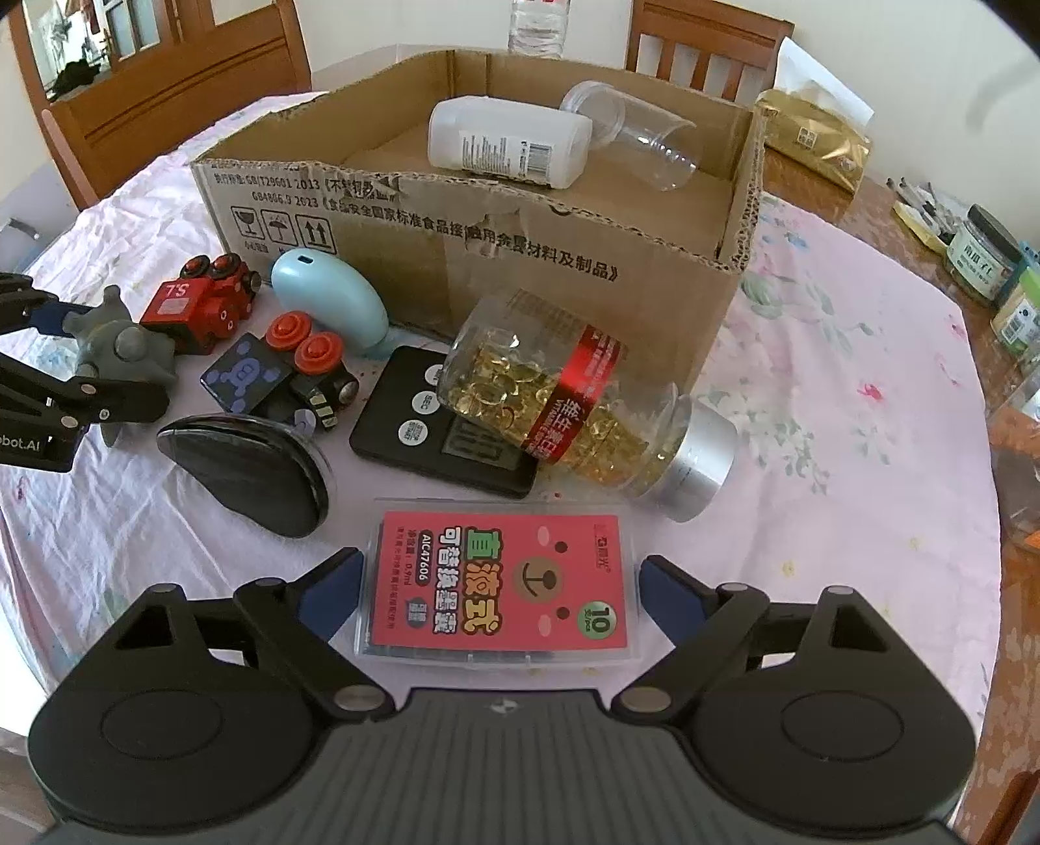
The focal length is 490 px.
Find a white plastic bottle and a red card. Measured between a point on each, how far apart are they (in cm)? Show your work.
White plastic bottle: at (511, 139), depth ≈ 22.4 cm
Red card: at (463, 582), depth ≈ 14.3 cm
Offset in the image plane ≈ 20.8 cm
Depth offset = 22.4 - 14.3 = 8.1 cm
Straight-line distance = √(offset in the image plane² + depth offset²) = √(20.8² + 8.1²) = 22.3 cm
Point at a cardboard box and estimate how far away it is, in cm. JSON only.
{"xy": [333, 174], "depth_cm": 15.1}
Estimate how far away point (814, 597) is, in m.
0.148
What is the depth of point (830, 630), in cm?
6.5
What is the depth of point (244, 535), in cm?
15.8
